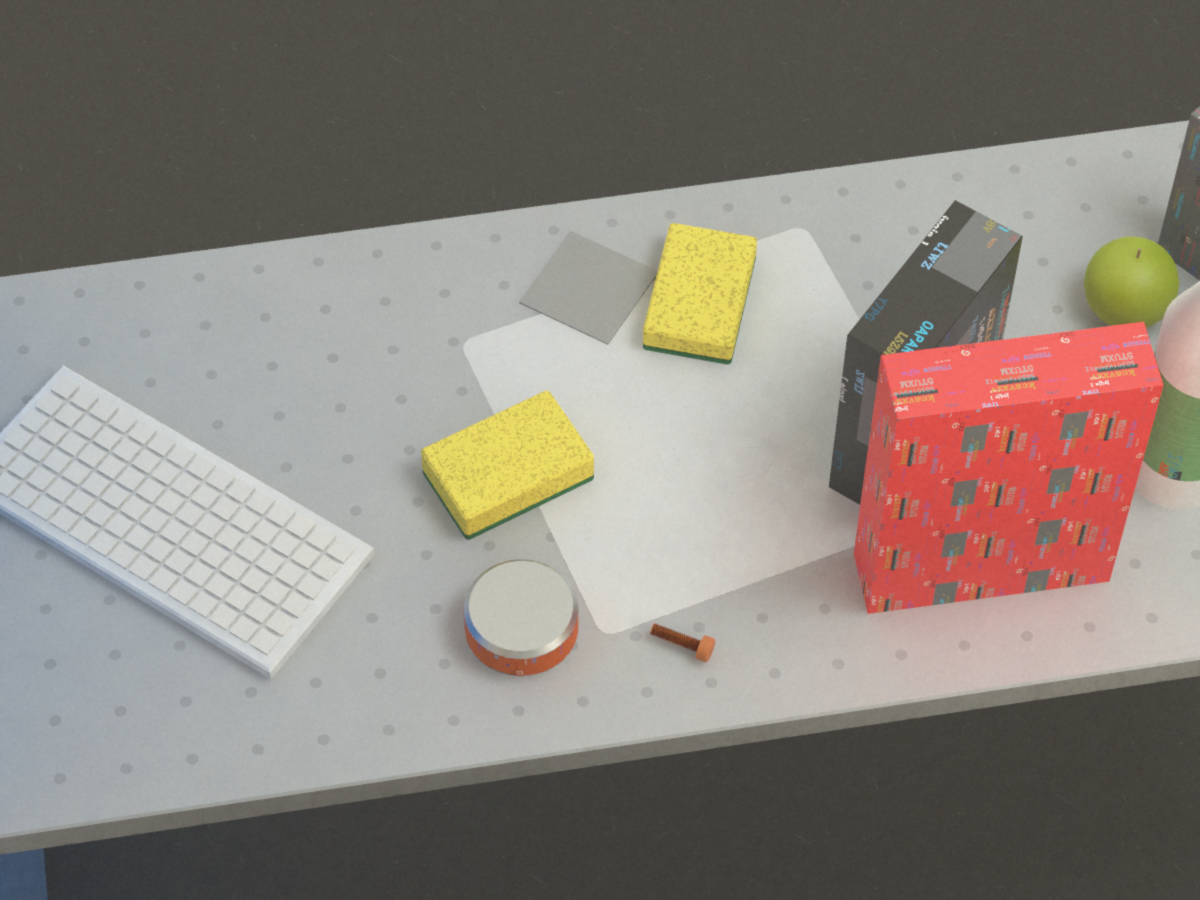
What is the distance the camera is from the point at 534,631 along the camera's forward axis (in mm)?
2318

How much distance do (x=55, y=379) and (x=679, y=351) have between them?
489 mm

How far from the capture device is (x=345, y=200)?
3347 mm

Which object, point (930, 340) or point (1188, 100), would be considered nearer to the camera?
point (930, 340)

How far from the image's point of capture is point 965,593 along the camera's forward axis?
2.364 metres

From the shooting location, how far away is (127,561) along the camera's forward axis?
237.1 cm

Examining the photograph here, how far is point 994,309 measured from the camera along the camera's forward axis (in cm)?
234.6

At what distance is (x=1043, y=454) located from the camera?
2215 mm

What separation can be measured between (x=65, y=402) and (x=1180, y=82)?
1.486 metres

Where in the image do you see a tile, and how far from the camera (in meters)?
[588, 287], 2.529 meters

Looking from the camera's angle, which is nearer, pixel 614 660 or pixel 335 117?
pixel 614 660

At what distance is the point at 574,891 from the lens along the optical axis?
2910 mm

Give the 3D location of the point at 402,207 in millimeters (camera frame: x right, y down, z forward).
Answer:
(-209, -257, 3342)

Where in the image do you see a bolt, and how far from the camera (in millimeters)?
[686,641], 2340 millimeters

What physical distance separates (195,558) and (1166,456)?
734 millimetres

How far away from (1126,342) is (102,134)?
1532 millimetres

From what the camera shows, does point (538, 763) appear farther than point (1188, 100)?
No

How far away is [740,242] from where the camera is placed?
2524mm

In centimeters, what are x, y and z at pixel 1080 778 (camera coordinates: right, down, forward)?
(45.3, 31.0, 297.6)
